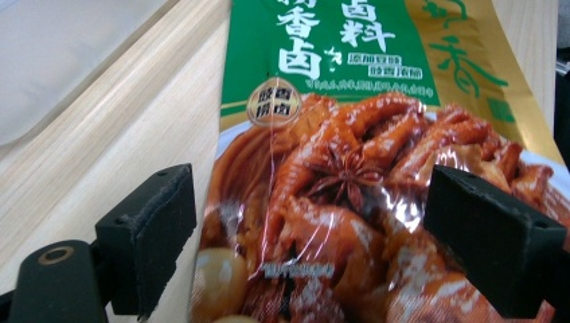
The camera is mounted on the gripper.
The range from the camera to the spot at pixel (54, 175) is 4.7 inches.
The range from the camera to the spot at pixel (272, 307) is 3.9 inches.
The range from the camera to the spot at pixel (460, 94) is 5.6 inches.
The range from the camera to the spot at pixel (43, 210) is 4.4 inches.
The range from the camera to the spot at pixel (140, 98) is 5.4 inches.
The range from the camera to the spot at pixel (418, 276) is 4.0 inches.
